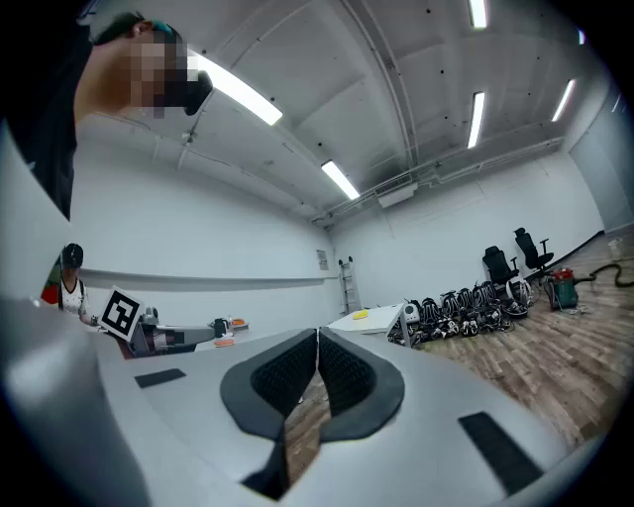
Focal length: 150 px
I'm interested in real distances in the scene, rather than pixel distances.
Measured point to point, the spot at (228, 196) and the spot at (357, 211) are 3.35 m apart.
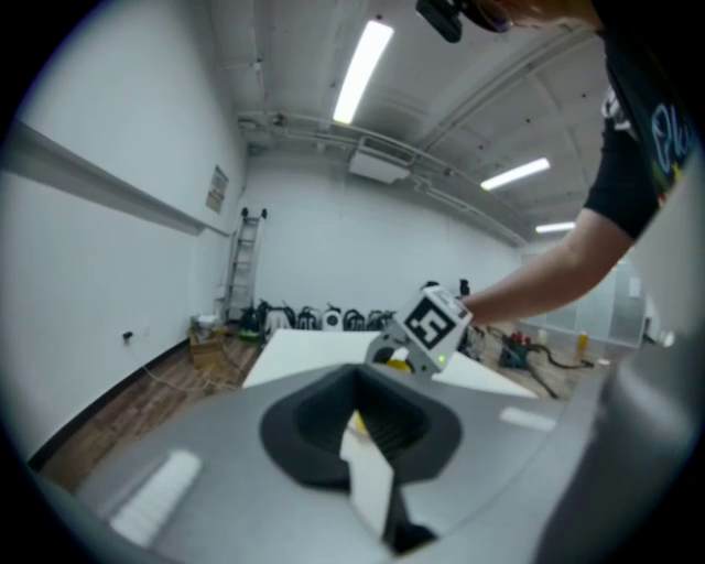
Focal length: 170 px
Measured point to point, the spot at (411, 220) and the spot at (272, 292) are 3.00 m apart.
